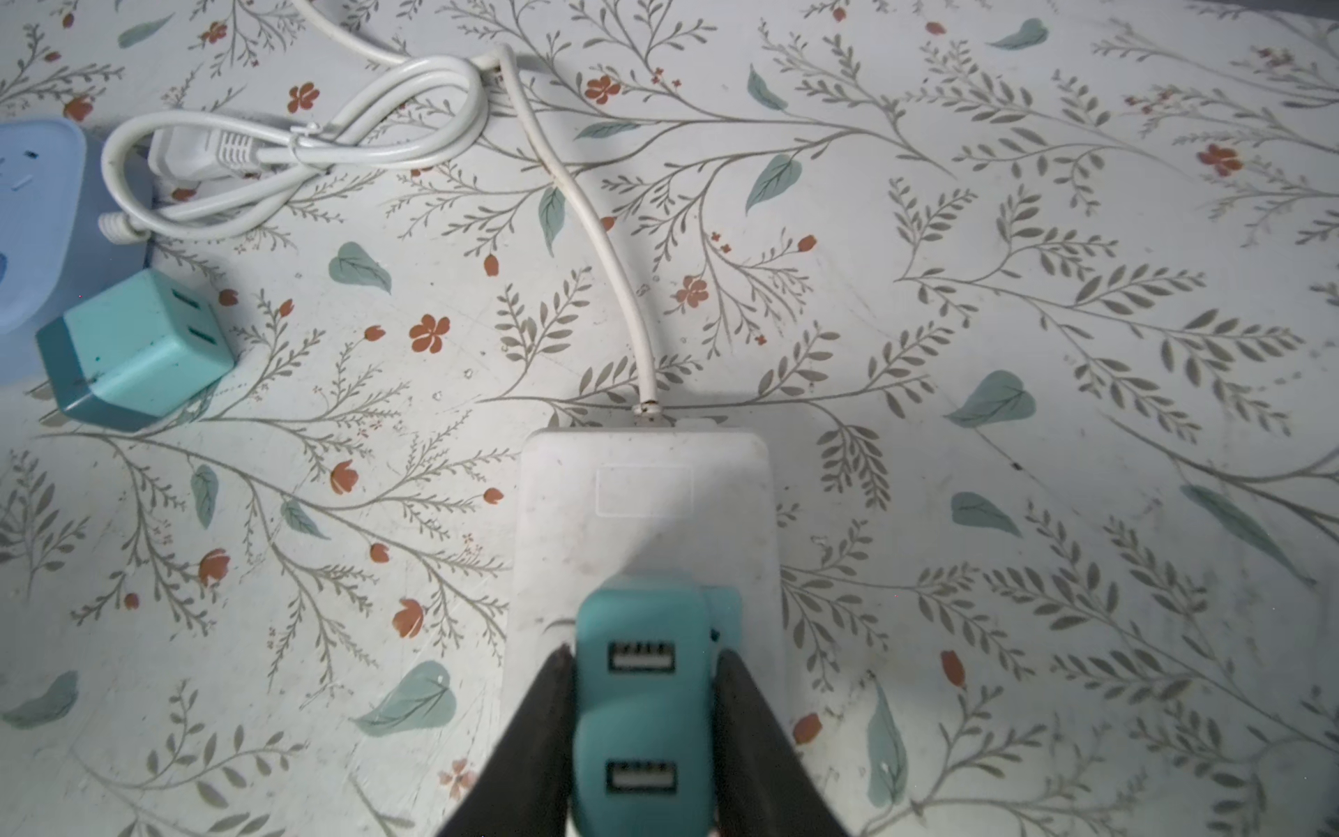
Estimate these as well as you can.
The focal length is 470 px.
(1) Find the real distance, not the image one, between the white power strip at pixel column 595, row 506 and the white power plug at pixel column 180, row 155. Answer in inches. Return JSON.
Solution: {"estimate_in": 9.3}
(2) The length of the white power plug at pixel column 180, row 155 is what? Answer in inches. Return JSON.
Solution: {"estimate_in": 1.8}
